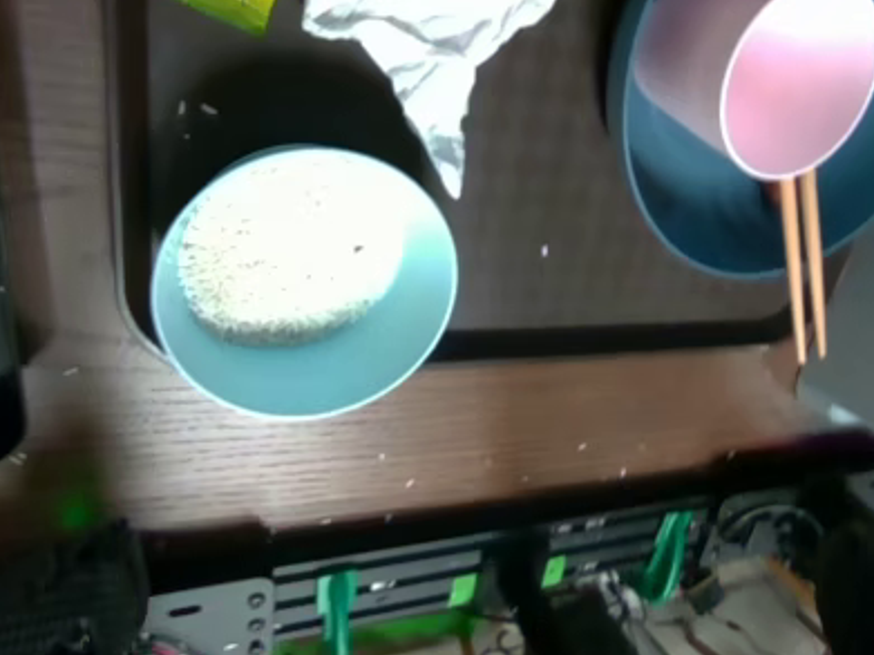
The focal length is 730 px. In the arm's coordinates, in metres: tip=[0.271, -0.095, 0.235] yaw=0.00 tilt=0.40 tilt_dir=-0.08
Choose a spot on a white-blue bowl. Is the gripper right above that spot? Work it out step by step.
White-blue bowl: at (311, 381)
Spot straight below the gripper: (248, 125)
Gap right in the picture ≈ 0.009 m
Gap up in the picture ≈ -0.108 m
Picture right, in the arm's axes = (cos(yaw), sin(yaw)) = (cos(0.00), sin(0.00)) = (1.000, 0.000)
Picture up, in the arm's axes = (-sin(yaw), cos(yaw)) = (0.000, 1.000)
Move = gap right · picture right + gap up · picture up = 0.009 · (1.000, 0.000) + (-0.108) · (0.000, 1.000) = (0.009, -0.108) m
Goal = tip + move = (0.271, -0.095) + (0.009, -0.108) = (0.280, -0.203) m
Length of the move = √(0.009² + (-0.108)²) = 0.108 m
Lined up (within 0.02 m)? 0.108 ≥ 0.02, so no
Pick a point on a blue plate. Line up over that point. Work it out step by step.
Blue plate: at (709, 213)
Spot straight below the gripper: (248, 125)
Gap right in the picture ≈ 0.230 m
Gap up in the picture ≈ -0.064 m
Picture right, in the arm's axes = (cos(yaw), sin(yaw)) = (cos(0.00), sin(0.00)) = (1.000, 0.000)
Picture up, in the arm's axes = (-sin(yaw), cos(yaw)) = (0.000, 1.000)
Move = gap right · picture right + gap up · picture up = 0.230 · (1.000, 0.000) + (-0.064) · (0.000, 1.000) = (0.230, -0.064) m
Goal = tip + move = (0.271, -0.095) + (0.230, -0.064) = (0.501, -0.159) m
Length of the move = √(0.230² + (-0.064)²) = 0.239 m
Lined up before moving (within 0.02 m)? 0.239 ≥ 0.02, so no
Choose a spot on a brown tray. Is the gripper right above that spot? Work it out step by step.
Brown tray: at (604, 298)
Spot straight below the gripper: (248, 125)
Gap right in the picture ≈ 0.177 m
Gap up in the picture ≈ -0.112 m
Picture right, in the arm's axes = (cos(yaw), sin(yaw)) = (cos(0.00), sin(0.00)) = (1.000, 0.000)
Picture up, in the arm's axes = (-sin(yaw), cos(yaw)) = (0.000, 1.000)
Move = gap right · picture right + gap up · picture up = 0.177 · (1.000, 0.000) + (-0.112) · (0.000, 1.000) = (0.177, -0.112) m
Goal = tip + move = (0.271, -0.095) + (0.177, -0.112) = (0.448, -0.207) m
Length of the move = √(0.177² + (-0.112)²) = 0.209 m
Lined up (within 0.02 m)? 0.209 ≥ 0.02, so no
